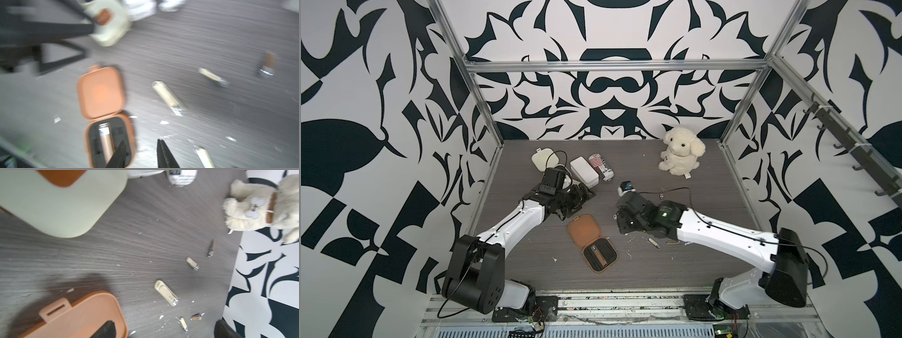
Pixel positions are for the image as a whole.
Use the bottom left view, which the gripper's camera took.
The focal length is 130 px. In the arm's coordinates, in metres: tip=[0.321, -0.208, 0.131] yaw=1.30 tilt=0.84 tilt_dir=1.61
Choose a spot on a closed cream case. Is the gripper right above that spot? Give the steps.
Closed cream case: at (57, 207)
Going straight down, the gripper lands at: (101, 282)
Gap right in the image: about -0.037 m
Gap up in the image: about 0.085 m
Image right, in the arm's axes = (cos(yaw), sin(yaw)) = (cos(1.30), sin(1.30)) = (0.267, 0.964)
Image up, in the arm's axes = (-sin(yaw), cos(yaw)) = (-0.964, 0.267)
Move = gap right * image right + gap up * image up = -0.037 * (0.267, 0.964) + 0.085 * (-0.964, 0.267) = (-0.092, -0.013) m
Goal = tip + move = (0.321, -0.208) + (-0.092, -0.013) = (0.229, -0.221) m
Length of the move = sqrt((-0.092)^2 + (-0.013)^2) = 0.093 m
Lined up (within 0.02 m)? 0.093 >= 0.02, so no
